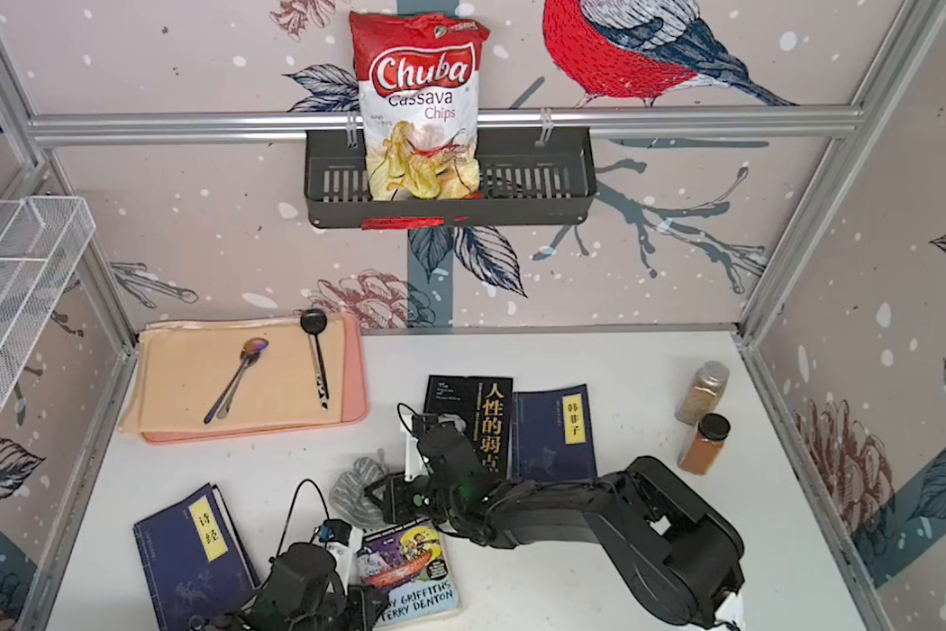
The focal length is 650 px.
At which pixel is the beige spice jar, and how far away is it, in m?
(703, 392), 1.034 m
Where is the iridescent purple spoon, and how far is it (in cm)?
(252, 347), 120.4 cm
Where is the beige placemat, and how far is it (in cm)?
(226, 373), 116.4 cm
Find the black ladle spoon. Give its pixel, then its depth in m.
(313, 322), 1.244 m
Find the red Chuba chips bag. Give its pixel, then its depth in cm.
(417, 75), 83.0 cm
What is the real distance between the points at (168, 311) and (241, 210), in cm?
27.0
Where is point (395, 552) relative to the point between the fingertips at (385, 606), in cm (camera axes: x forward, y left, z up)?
4.9, -1.3, 6.0
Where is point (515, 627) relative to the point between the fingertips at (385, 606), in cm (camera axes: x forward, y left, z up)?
0.3, -17.6, -3.0
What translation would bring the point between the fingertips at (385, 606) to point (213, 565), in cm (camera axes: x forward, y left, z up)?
2.6, 23.9, 4.7
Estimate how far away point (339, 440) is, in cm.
108.1
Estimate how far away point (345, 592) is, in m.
0.795
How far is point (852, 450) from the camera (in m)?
1.005
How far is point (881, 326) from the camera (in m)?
0.935
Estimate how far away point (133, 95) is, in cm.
93.5
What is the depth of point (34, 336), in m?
0.804
